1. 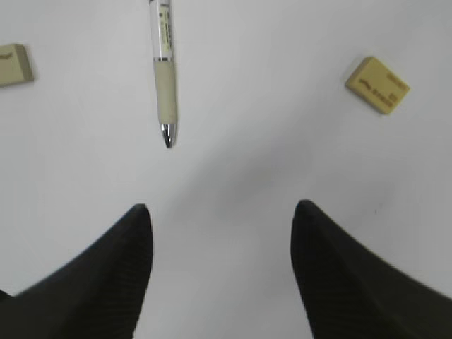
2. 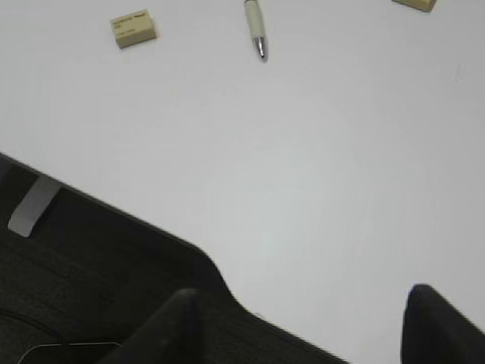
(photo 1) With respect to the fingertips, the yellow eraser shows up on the right side of the frame.
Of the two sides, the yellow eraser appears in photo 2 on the left.
